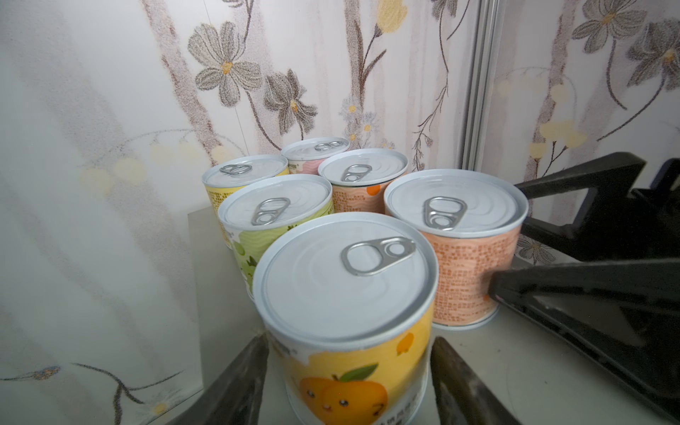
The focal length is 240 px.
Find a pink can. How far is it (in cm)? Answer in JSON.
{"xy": [308, 152], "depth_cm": 24.8}
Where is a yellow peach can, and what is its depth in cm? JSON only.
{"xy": [232, 174], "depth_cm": 21.5}
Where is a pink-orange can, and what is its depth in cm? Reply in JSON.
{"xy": [466, 208], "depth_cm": 12.7}
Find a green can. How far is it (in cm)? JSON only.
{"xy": [282, 201], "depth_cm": 15.8}
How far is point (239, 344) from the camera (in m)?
0.142
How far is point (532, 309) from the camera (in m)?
0.105
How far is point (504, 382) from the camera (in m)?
0.111
